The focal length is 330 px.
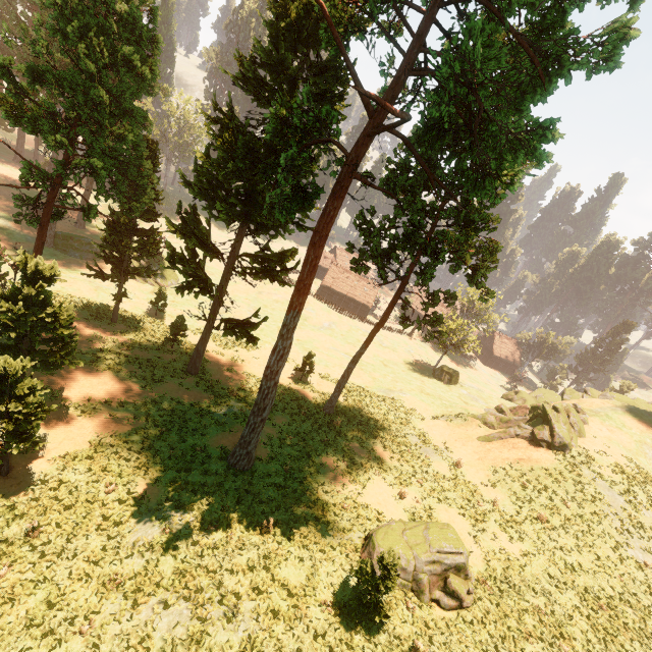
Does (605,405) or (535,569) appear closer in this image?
(535,569)

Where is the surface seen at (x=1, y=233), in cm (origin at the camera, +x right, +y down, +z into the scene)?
(-3636, -1033, 3653)

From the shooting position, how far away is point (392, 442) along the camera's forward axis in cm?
2894

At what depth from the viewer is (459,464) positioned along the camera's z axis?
87.4 ft

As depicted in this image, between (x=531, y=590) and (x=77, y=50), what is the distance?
34840mm

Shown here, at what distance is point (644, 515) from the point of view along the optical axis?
22453 mm

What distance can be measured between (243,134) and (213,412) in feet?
62.8

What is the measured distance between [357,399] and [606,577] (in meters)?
21.8

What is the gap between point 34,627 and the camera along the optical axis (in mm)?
10328

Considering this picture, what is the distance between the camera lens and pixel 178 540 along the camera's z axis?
13930 mm

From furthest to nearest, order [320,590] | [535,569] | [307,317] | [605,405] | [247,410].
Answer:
[307,317] > [605,405] > [247,410] > [535,569] > [320,590]

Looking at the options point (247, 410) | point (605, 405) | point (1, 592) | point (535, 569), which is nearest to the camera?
point (1, 592)

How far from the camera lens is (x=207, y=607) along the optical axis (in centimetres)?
1176

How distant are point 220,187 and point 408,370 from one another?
3862cm

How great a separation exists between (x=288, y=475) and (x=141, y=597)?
9.93m

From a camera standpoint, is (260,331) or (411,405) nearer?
(411,405)

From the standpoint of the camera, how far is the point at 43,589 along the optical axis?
11.2 meters

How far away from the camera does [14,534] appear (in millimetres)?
12492

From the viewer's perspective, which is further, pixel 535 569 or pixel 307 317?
pixel 307 317

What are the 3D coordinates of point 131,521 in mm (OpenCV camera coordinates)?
(-8744, 8790, 14688)

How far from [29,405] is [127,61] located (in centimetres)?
1720

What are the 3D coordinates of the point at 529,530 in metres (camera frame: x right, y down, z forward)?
(13.35, 13.41, 21.41)

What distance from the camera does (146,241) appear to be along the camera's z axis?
2756 cm
